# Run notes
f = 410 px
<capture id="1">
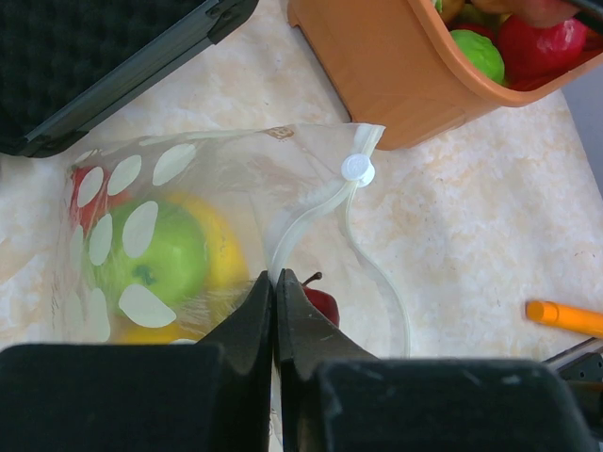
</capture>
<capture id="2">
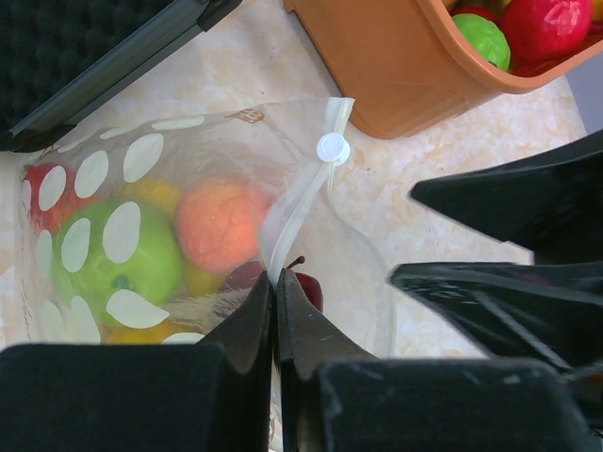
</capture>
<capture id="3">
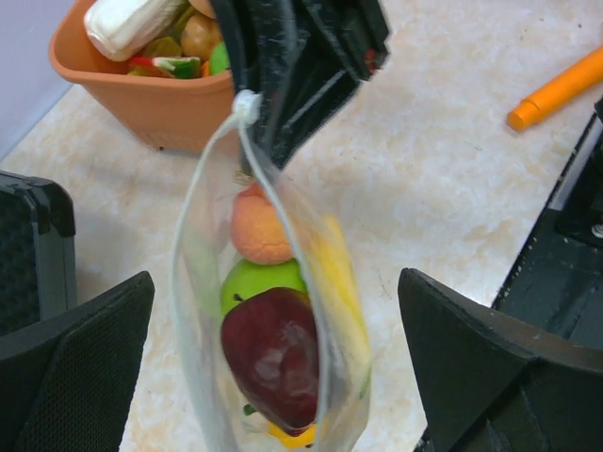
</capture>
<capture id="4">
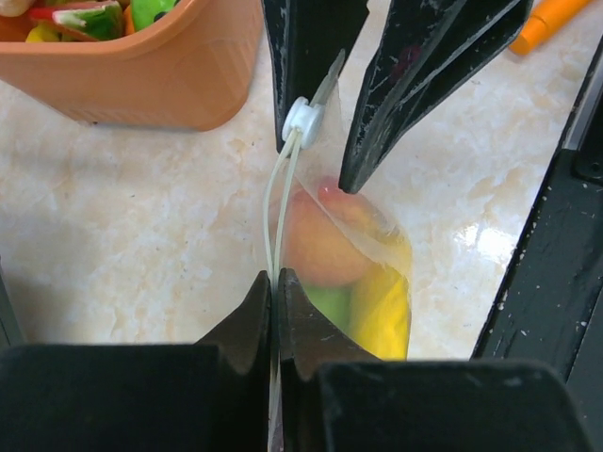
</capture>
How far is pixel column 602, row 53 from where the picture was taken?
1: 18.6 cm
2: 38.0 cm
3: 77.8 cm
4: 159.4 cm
2

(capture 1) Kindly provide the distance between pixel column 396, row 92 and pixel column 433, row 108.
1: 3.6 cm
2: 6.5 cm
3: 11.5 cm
1

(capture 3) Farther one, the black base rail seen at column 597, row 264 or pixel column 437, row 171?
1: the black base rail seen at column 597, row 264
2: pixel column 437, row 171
2

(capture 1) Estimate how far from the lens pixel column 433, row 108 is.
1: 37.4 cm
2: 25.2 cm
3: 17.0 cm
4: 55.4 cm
1

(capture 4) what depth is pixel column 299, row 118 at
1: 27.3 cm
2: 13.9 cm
2

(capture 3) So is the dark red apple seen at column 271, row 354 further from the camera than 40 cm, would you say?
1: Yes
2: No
2

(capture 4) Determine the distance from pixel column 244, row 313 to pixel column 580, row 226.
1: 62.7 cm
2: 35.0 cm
2

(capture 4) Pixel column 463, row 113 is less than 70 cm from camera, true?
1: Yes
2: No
1

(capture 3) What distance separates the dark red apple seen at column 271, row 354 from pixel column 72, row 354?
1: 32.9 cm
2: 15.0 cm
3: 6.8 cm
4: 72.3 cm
2

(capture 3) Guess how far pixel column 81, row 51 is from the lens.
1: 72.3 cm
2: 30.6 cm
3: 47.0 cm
3

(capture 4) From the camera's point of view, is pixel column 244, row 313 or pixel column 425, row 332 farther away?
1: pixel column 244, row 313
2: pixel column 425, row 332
2

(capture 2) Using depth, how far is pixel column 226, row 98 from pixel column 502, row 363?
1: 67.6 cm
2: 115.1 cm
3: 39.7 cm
3

